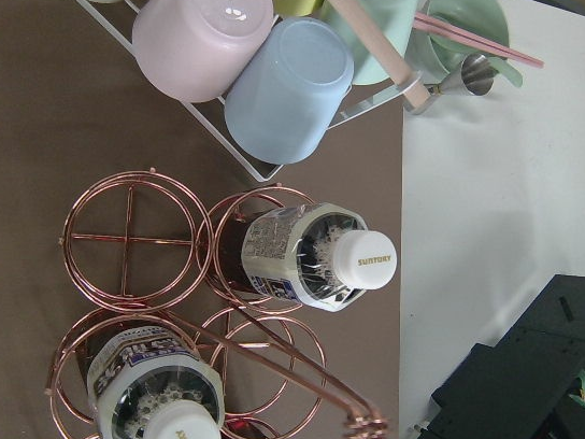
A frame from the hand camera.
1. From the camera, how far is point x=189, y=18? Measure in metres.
I'd say 0.277 m.
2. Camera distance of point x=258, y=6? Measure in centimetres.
Maybe 28.8 cm.
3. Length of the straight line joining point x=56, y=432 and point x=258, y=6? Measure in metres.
~0.341 m
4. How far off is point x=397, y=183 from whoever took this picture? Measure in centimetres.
Around 51.1 cm.
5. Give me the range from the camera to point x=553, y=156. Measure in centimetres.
Looks like 74.3 cm.
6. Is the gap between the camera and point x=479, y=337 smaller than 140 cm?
yep
